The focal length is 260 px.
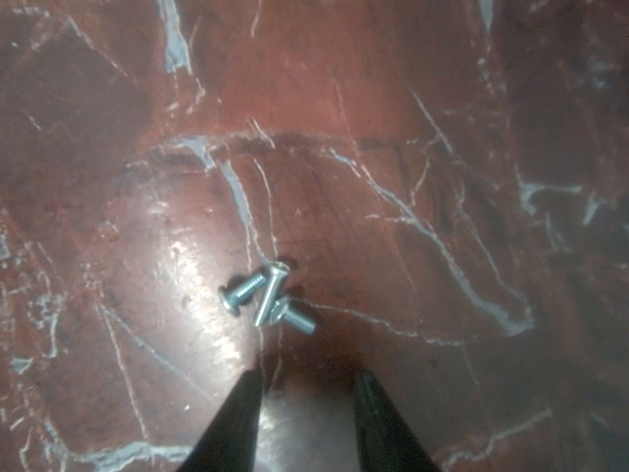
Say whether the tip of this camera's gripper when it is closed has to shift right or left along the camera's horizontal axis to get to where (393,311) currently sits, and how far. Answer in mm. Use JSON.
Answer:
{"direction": "right", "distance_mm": 31}

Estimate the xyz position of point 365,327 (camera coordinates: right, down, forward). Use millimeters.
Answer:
(18, 31, 98)

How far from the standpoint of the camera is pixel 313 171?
93 mm

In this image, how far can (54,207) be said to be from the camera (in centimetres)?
9.3

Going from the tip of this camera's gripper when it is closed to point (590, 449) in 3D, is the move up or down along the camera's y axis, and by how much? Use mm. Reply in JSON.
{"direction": "down", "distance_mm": 24}

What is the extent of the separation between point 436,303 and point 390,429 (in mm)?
45

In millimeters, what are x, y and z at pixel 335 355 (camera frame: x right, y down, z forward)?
(8, 41, 99)

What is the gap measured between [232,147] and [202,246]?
0.035m

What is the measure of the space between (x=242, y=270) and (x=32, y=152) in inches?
3.34

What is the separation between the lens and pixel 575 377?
0.100 m

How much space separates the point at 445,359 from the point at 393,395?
2.3 cm

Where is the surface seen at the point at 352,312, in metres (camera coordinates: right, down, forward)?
(0.013, 0.026, 0.097)

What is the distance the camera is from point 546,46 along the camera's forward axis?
0.089 metres

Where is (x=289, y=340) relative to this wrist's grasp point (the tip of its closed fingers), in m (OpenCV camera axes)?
(-0.007, -0.013, 0.002)

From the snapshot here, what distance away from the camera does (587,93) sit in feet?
0.298

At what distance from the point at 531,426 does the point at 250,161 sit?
138 mm

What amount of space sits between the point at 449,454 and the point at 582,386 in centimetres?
5.4

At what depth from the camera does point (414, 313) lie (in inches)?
3.84

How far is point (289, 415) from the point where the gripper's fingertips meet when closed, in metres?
0.017

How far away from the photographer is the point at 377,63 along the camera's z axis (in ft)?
0.294

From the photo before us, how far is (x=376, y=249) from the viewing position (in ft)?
0.313

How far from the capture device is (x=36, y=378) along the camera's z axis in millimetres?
99
